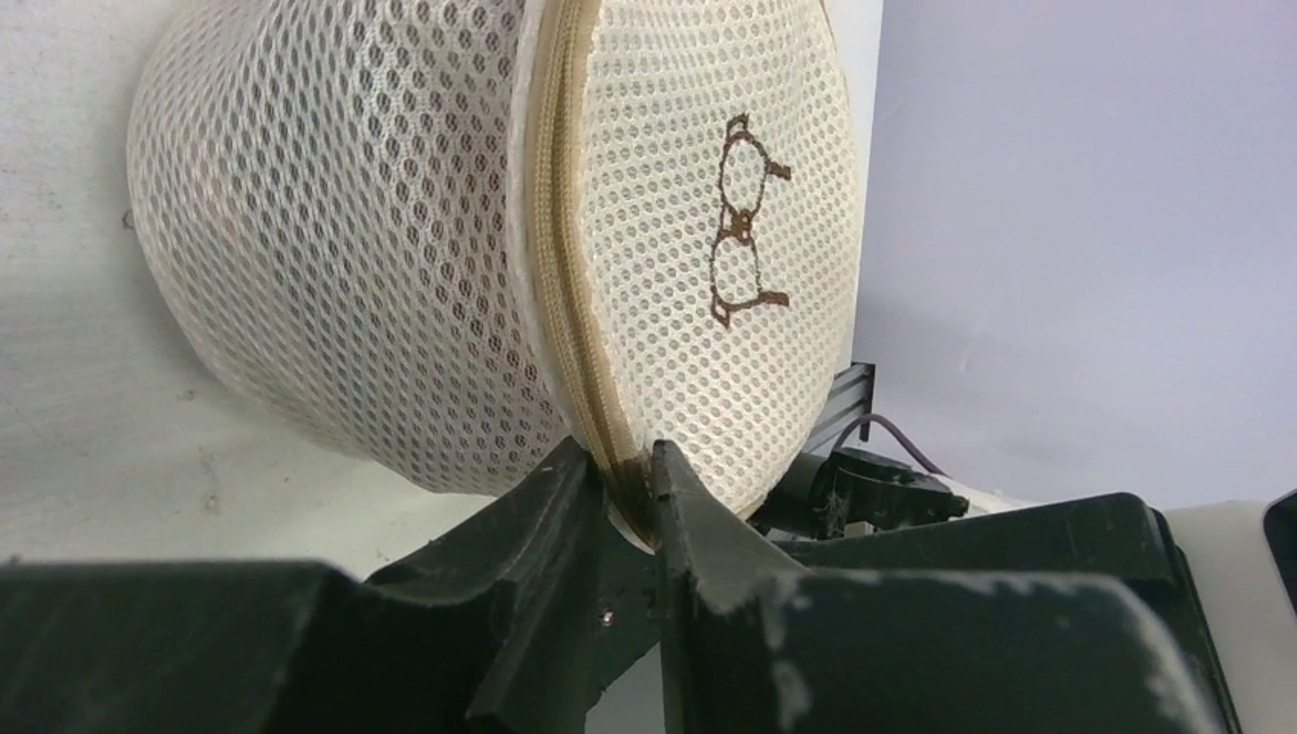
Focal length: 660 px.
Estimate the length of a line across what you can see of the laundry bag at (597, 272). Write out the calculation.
Real span ≈ 21.2 cm
Opposite edges: (152, 272), (855, 272)
Span in pixels = 855 - 152 = 703 px
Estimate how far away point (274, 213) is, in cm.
14.5
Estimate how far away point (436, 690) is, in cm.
5.0
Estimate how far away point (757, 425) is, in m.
0.192
